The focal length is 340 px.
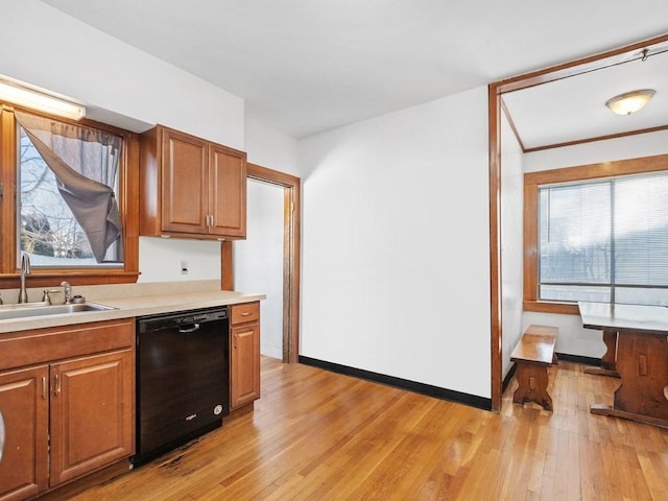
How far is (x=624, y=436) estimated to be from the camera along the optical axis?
7.87 ft

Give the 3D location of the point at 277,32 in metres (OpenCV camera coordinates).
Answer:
(-0.37, -1.43, 2.25)

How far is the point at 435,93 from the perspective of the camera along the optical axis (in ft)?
9.99

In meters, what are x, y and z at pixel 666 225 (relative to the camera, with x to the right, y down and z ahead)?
(3.55, -0.26, 3.67)

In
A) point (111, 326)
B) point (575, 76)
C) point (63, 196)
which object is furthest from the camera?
point (575, 76)

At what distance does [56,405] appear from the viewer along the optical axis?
5.56ft

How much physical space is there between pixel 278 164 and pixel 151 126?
156 cm

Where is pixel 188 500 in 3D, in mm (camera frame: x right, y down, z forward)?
(-741, 1272, 1750)

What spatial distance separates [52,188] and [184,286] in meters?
1.10

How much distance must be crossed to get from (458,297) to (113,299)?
270 centimetres

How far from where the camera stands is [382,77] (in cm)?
280

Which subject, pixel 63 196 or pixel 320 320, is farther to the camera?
pixel 320 320

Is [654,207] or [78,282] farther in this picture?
[654,207]

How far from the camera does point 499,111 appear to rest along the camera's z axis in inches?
113

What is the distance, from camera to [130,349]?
77.6 inches

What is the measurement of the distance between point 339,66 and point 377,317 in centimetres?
230

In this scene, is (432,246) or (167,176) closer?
(167,176)

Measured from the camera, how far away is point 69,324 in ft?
5.65

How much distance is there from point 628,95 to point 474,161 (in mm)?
1415

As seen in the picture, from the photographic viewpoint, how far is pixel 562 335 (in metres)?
4.13

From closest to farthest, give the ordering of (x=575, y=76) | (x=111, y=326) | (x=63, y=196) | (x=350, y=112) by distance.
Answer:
(x=111, y=326), (x=63, y=196), (x=575, y=76), (x=350, y=112)

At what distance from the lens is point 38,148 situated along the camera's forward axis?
2.12 m

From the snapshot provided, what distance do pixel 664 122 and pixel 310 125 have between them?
3667mm
